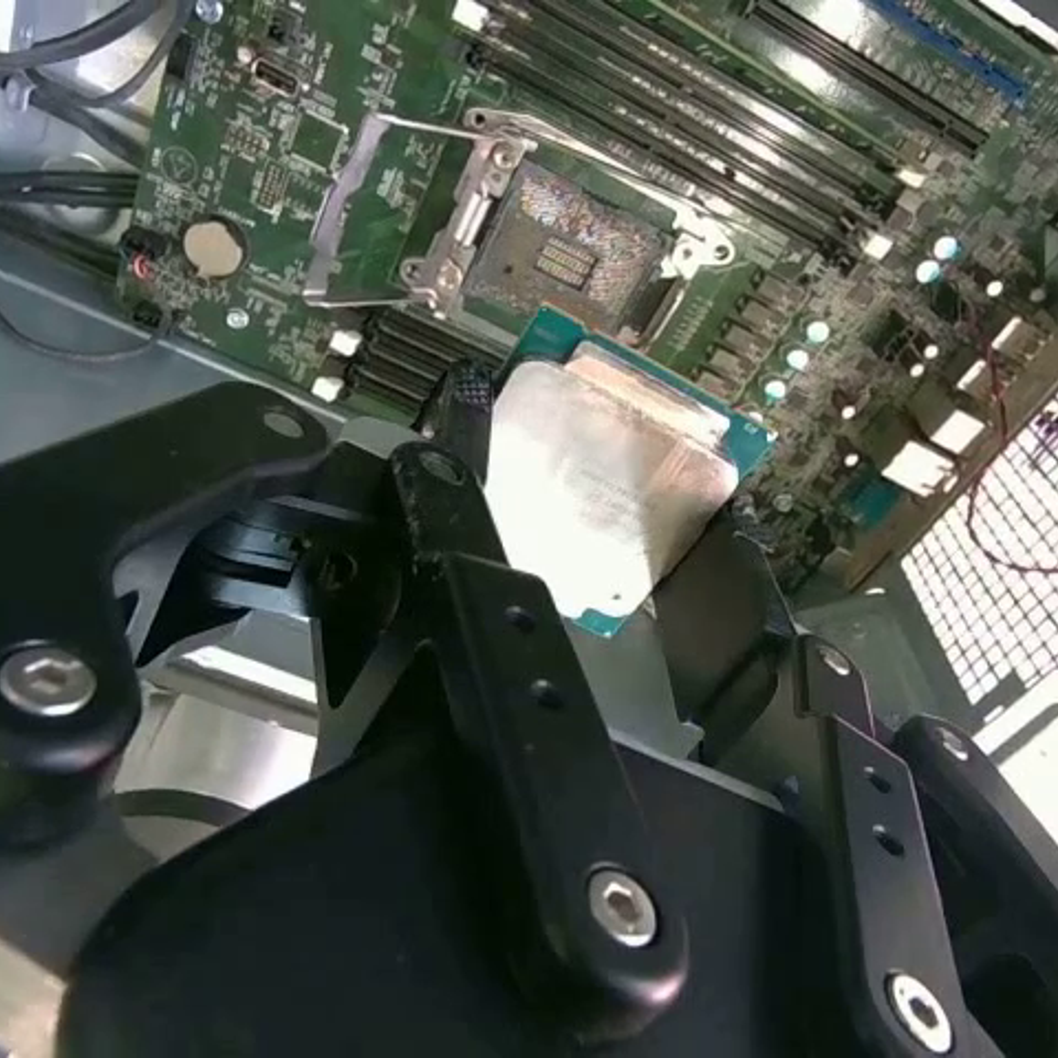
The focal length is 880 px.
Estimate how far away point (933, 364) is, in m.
0.325
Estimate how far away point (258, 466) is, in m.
0.094
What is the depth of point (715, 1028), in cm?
6.4
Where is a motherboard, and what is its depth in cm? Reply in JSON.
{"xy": [799, 199], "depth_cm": 29.3}
